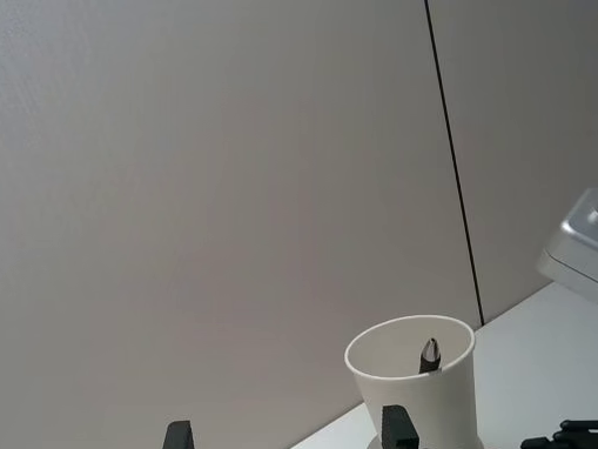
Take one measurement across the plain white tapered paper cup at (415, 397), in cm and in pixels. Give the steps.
Physical size ≈ 7.1 cm
Edges: (364, 401), (473, 393)
Apparent size = √((473 - 364)² + (401 - 393)²) = 109 px
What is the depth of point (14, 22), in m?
0.301
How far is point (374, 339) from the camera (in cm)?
36.1
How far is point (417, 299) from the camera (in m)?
0.493
